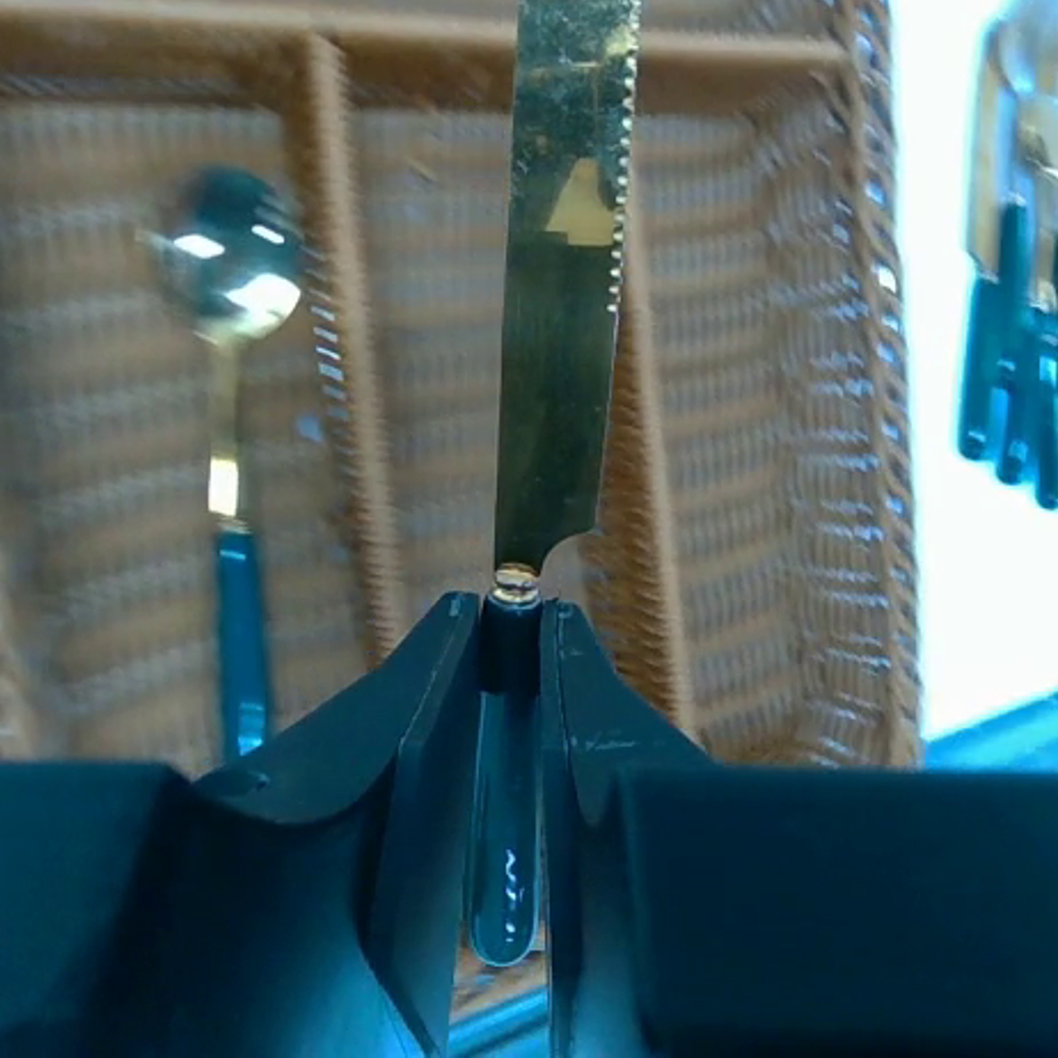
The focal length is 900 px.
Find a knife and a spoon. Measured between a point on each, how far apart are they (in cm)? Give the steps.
Knife: pixel (578, 3), depth ≈ 11.0 cm
Spoon: pixel (227, 246), depth ≈ 24.3 cm
Offset in the image plane ≈ 9.0 cm
Depth offset = 24.3 - 11.0 = 13.3 cm
Total distance = √(offset in the image plane² + depth offset²) = √(9.0² + 13.3²) = 16.1 cm
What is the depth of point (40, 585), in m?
0.245
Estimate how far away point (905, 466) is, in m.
0.316
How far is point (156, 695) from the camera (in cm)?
26.3
